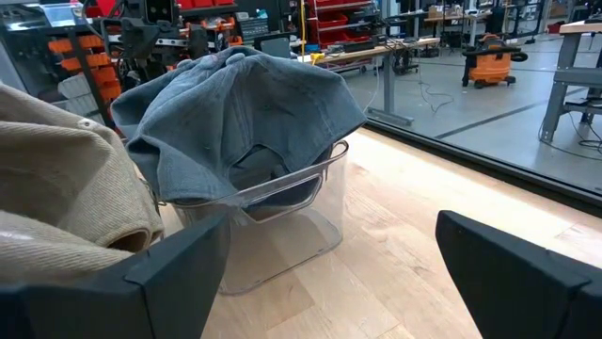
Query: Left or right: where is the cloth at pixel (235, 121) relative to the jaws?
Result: left
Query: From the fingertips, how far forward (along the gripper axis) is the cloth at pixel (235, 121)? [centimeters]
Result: 19
